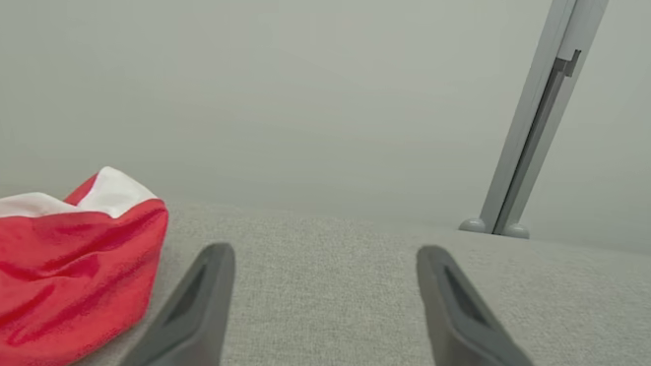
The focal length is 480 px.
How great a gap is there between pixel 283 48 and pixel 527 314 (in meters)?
0.470

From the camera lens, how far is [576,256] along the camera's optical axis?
0.407 meters

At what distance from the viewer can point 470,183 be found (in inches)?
28.29

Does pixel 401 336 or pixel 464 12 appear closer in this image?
pixel 401 336

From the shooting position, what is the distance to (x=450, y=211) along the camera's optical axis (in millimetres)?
738

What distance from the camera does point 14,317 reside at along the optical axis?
0.722 ft

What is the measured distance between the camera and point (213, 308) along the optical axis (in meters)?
0.084

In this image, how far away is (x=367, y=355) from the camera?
256 mm

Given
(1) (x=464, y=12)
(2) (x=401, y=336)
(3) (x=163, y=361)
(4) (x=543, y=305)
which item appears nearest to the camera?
(3) (x=163, y=361)

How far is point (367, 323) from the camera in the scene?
0.282 m

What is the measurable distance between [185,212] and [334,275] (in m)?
0.141

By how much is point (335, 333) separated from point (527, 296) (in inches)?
5.86

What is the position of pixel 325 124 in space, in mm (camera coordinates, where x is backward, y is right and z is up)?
(-691, 1, 82)

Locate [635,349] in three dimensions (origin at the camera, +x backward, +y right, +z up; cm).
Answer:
(-28.8, 19.6, -10.5)

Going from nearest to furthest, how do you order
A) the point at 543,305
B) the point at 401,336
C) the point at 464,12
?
the point at 401,336, the point at 543,305, the point at 464,12

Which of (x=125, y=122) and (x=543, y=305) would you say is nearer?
(x=543, y=305)

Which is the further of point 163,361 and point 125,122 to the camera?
point 125,122

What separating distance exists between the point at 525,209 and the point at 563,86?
19.1cm

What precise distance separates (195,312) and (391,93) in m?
0.617

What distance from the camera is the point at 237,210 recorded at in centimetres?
40.8

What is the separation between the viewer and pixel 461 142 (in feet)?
2.277

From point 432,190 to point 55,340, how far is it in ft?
1.926

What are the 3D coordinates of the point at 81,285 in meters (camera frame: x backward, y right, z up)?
(-0.241, -0.122, -0.052)
